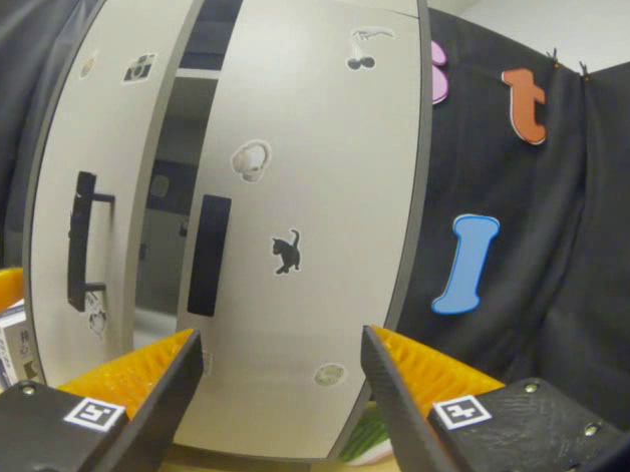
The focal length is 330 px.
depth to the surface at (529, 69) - 0.71 m
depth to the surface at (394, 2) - 0.35 m
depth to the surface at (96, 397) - 0.08 m
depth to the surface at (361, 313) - 0.38 m
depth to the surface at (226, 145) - 0.34 m
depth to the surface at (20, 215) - 0.50 m
